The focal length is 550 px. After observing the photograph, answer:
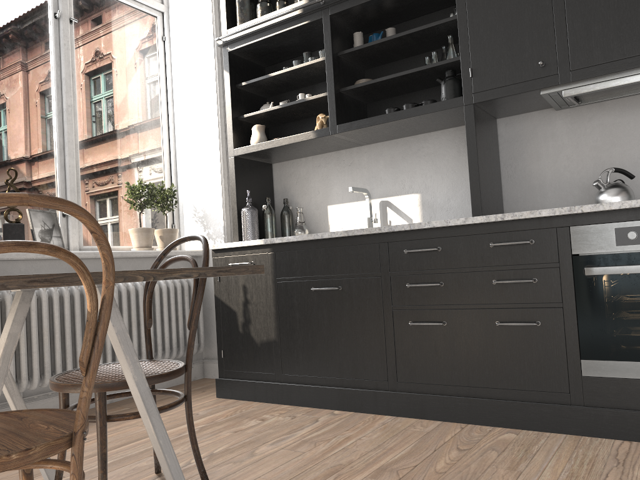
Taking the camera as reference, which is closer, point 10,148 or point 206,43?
point 10,148

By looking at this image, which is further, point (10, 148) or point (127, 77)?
point (127, 77)

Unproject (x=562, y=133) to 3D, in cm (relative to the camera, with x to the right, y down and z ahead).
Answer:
(127, -58, 291)

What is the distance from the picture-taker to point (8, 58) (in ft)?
11.0

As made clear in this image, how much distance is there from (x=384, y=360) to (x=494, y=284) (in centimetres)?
69

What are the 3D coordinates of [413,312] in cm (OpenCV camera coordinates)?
(46, 33, 272)

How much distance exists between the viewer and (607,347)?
2250 mm

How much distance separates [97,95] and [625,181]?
3.33 m

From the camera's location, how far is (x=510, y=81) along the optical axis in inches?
105

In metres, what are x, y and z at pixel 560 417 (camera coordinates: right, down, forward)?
(1.01, 0.73, 2.33)

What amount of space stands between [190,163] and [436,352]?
251cm

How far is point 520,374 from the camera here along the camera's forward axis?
244 cm

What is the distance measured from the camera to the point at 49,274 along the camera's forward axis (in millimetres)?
1184

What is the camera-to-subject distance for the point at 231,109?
3.66m

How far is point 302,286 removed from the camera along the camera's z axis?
309 cm

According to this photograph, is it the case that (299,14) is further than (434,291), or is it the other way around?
(299,14)

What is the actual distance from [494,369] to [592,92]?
52.3 inches

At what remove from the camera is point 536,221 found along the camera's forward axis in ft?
7.88

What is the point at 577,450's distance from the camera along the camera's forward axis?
2119 mm

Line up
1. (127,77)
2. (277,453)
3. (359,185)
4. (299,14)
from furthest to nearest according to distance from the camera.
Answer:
(127,77) → (359,185) → (299,14) → (277,453)

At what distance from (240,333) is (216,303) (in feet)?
0.86

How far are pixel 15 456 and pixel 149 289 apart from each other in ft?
3.86

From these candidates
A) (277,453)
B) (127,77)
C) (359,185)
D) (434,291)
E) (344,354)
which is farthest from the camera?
(127,77)
